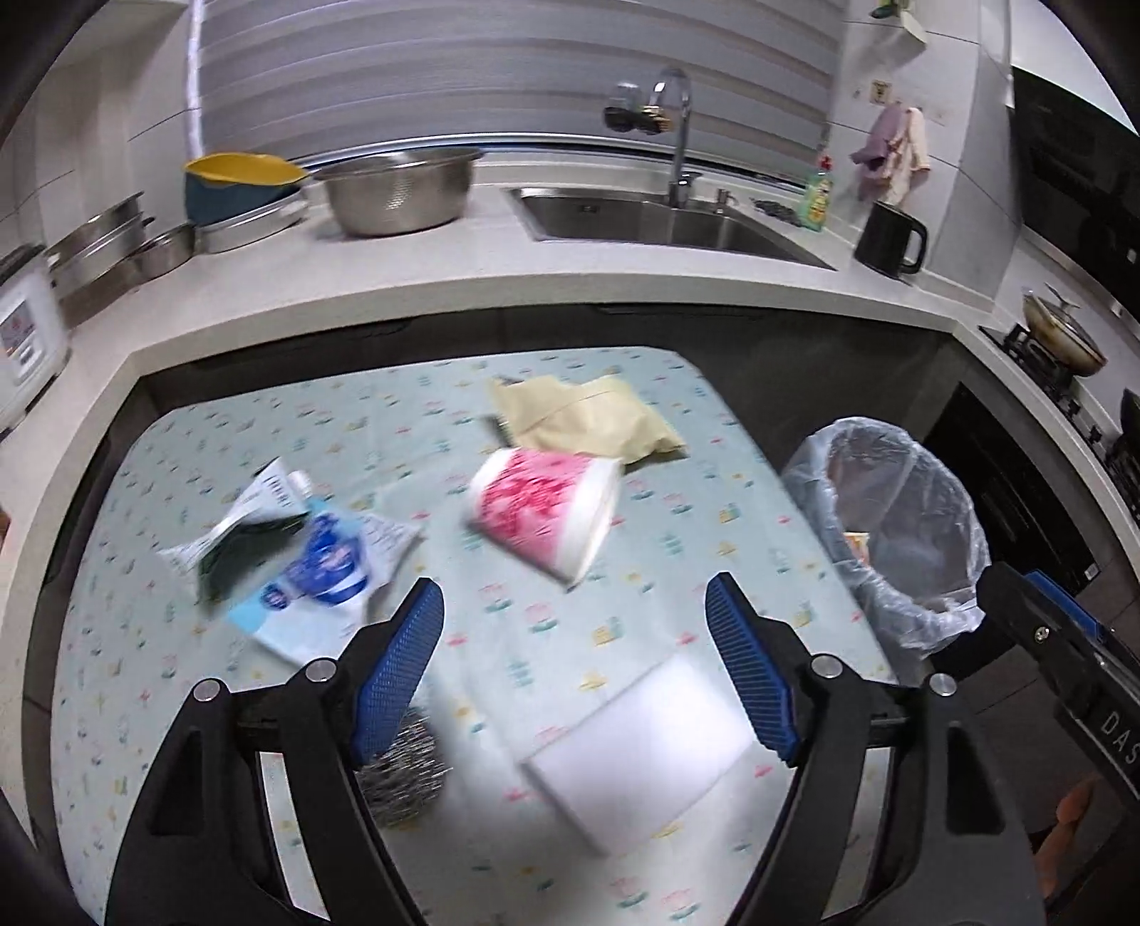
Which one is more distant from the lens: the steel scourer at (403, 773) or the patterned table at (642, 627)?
the patterned table
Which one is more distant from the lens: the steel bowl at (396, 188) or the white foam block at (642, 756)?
the steel bowl
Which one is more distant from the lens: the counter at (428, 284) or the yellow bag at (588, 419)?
the counter
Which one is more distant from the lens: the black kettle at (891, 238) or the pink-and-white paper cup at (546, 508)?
the black kettle
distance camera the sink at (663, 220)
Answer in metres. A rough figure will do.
0.88 m
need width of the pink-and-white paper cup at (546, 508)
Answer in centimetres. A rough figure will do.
10 cm
